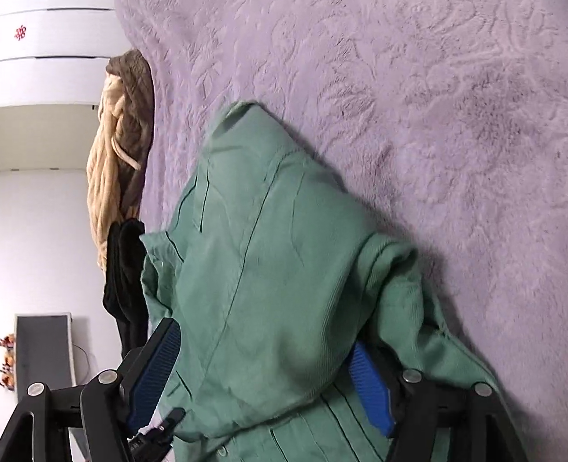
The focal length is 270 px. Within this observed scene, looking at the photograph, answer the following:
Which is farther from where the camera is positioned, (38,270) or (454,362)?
(38,270)

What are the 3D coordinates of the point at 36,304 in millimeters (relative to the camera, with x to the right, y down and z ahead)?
(-1626, 455, 1173)

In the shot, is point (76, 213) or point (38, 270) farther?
point (76, 213)

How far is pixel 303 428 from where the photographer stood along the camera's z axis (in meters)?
0.136

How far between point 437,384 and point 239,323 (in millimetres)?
125

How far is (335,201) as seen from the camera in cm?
11.1

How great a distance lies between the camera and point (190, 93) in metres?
0.343

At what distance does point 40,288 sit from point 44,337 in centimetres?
39.5

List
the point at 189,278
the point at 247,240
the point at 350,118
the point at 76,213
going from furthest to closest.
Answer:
1. the point at 76,213
2. the point at 189,278
3. the point at 247,240
4. the point at 350,118

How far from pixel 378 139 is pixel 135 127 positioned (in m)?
0.560

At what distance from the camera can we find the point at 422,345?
79 millimetres

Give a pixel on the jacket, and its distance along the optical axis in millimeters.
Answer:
[266, 260], 141 millimeters

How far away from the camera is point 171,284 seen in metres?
0.347

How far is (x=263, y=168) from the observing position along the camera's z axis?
0.149 metres

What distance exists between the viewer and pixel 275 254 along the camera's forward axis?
13.5 cm

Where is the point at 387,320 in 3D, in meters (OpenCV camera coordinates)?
(0.039, 0.033, 0.092)

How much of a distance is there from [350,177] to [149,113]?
53.5cm

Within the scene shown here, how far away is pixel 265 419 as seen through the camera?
0.150 m
